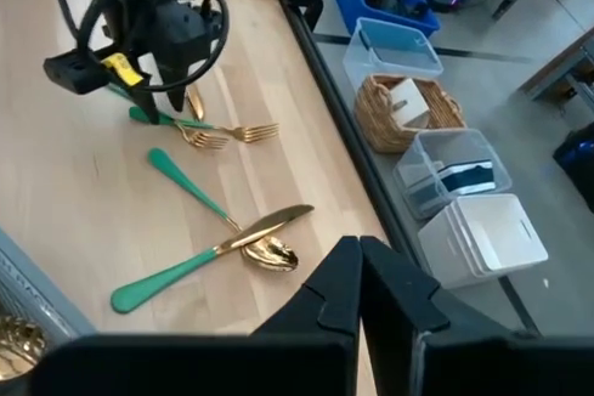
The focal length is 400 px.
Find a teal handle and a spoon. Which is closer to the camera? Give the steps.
Teal handle: at (131, 294), depth ≈ 34.9 cm
Spoon: at (269, 252), depth ≈ 41.8 cm
Compare the depths: 34.9 < 41.8
Answer: teal handle
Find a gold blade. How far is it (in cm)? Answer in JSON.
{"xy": [273, 220], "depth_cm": 45.1}
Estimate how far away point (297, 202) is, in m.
0.48
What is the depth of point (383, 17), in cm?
218.6
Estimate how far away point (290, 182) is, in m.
0.49
